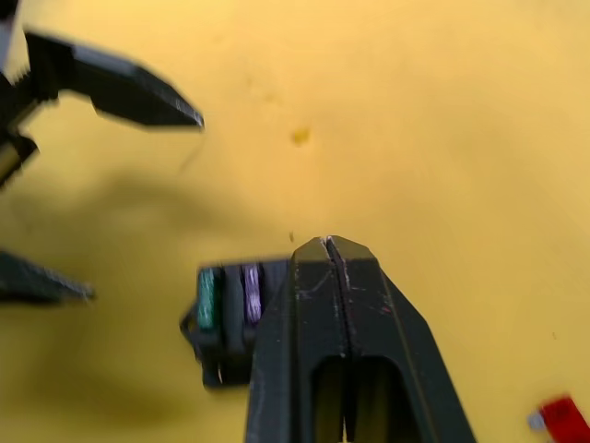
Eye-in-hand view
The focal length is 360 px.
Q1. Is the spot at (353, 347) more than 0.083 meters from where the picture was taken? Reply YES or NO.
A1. NO

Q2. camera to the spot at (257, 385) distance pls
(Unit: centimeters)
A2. 5.6 centimeters

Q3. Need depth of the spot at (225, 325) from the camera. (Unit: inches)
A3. 5.2 inches

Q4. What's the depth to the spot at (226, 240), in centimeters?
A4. 17.8 centimeters

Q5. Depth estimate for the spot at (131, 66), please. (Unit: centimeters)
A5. 14.3 centimeters

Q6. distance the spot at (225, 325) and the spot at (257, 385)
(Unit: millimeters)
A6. 80 millimeters

